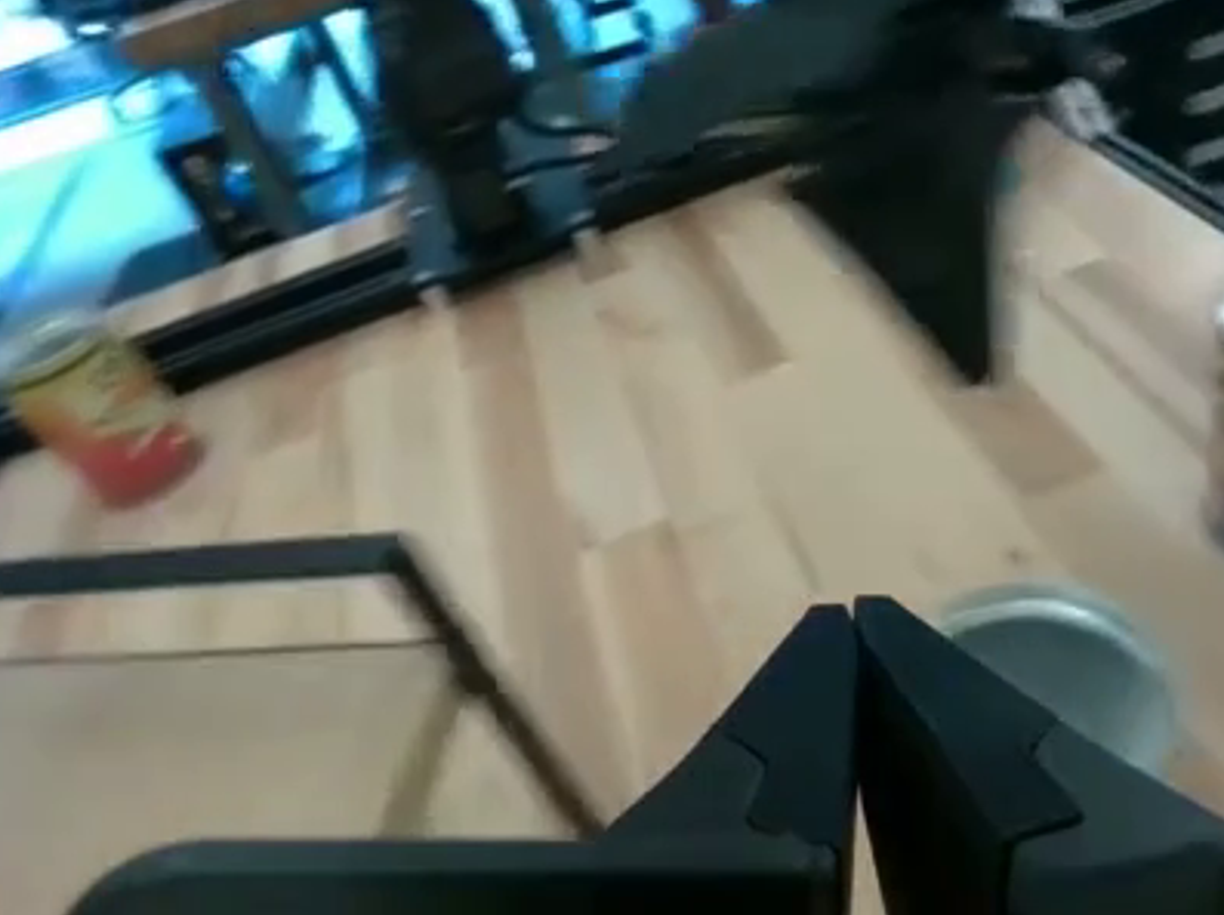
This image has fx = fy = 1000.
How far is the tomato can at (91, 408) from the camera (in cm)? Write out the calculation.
True span ≈ 6.7 cm
Endpoints: (52, 448), (143, 356)
Span in pixels = √((143 − 52)² + (448 − 356)²) = 129 px
Depth = focal length × true span ÷ span in pixels = 1000 × 6.7 ÷ 129 = 51.9 cm
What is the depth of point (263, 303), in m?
0.696
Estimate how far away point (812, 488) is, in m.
0.451
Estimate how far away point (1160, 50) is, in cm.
73.0
